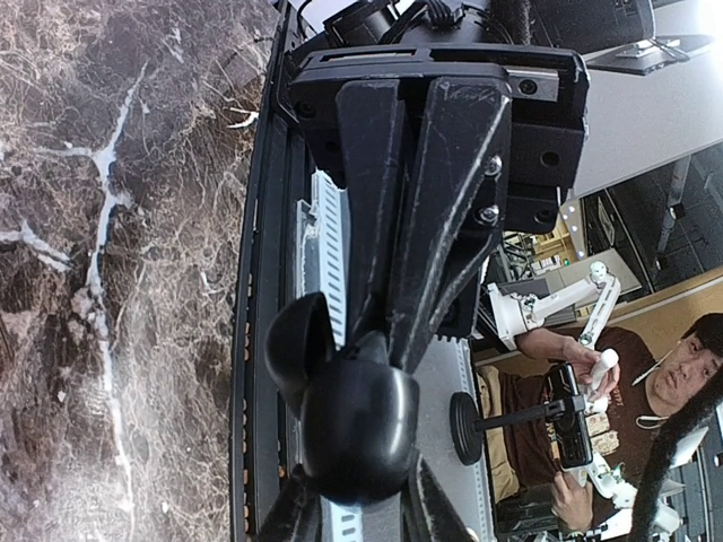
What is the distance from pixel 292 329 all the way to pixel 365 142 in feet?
0.163

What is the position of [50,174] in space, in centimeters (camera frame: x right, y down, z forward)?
(-15.0, -4.9, 14.8)

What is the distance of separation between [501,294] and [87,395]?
978 millimetres

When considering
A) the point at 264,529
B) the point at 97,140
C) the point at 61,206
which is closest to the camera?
the point at 264,529

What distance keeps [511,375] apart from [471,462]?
56.1 cm

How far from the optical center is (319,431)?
6.7 centimetres

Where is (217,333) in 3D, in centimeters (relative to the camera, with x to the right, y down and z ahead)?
(-8.0, 3.6, 21.9)

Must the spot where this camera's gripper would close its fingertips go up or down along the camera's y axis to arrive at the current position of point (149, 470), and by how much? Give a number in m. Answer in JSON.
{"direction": "down", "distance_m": 0.039}

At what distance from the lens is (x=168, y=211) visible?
214 mm

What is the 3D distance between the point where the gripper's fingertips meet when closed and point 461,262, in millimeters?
69

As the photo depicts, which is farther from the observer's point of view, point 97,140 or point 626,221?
point 626,221

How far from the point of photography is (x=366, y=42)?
35.8 cm

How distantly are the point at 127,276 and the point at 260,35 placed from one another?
0.356m

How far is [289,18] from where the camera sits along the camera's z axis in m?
0.487

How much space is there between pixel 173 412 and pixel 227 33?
14.01 inches

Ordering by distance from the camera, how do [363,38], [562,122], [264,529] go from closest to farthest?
1. [264,529]
2. [562,122]
3. [363,38]

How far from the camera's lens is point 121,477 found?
135 millimetres

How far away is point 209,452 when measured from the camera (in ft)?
0.598

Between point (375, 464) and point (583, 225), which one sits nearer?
point (375, 464)

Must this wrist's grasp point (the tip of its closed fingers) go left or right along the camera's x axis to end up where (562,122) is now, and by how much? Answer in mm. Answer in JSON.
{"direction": "right", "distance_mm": 64}

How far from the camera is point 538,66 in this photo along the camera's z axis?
3.86 inches

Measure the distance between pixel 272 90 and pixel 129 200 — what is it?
0.236 m

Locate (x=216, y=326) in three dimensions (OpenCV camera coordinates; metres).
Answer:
(-0.081, 0.032, 0.220)

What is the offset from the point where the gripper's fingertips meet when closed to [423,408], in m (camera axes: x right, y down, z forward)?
(0.080, 0.105, 0.339)

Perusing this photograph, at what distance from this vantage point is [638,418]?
70.6 cm

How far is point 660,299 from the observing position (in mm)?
1718

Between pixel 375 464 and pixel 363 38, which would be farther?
pixel 363 38
